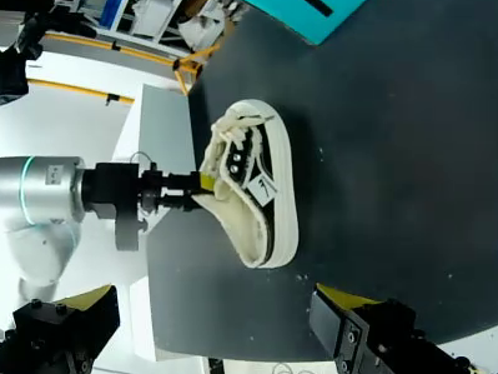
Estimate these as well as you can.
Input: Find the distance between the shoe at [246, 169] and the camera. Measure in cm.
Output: 30.9 cm
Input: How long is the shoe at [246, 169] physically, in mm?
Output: 225 mm
